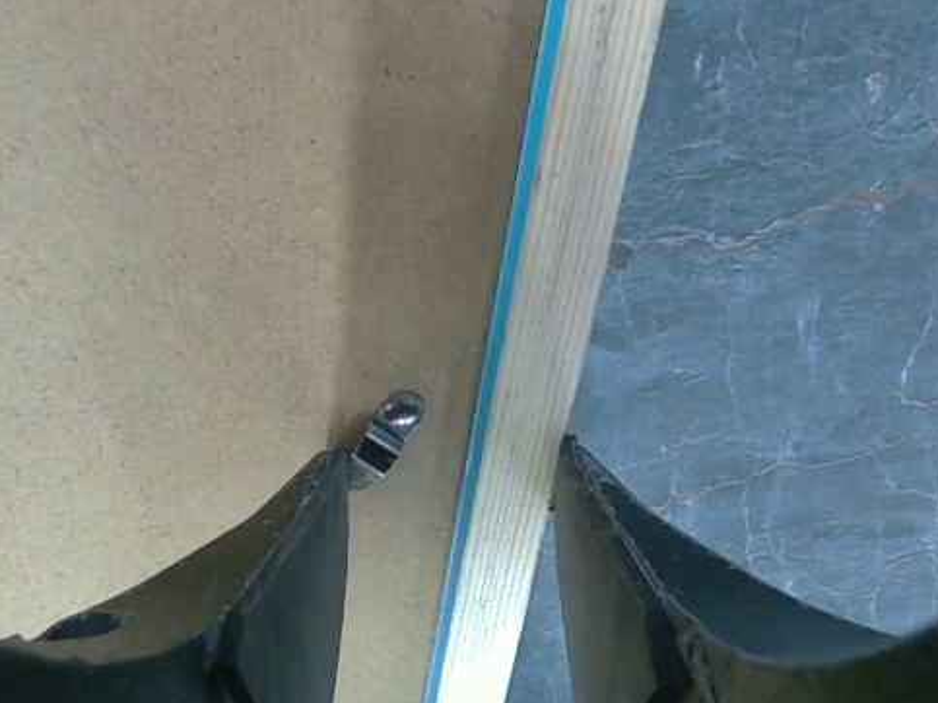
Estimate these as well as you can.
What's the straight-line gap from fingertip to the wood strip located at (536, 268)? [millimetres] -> It's 37 millimetres.
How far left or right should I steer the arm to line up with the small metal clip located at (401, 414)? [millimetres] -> 10 millimetres to the left.
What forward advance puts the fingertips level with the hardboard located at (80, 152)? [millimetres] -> Approximately 22 millimetres.
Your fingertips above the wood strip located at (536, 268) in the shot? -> No.
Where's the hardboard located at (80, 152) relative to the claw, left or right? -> Left, no doubt.
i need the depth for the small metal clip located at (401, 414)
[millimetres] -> Somewhere near 156 millimetres.
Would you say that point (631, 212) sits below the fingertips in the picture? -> No.
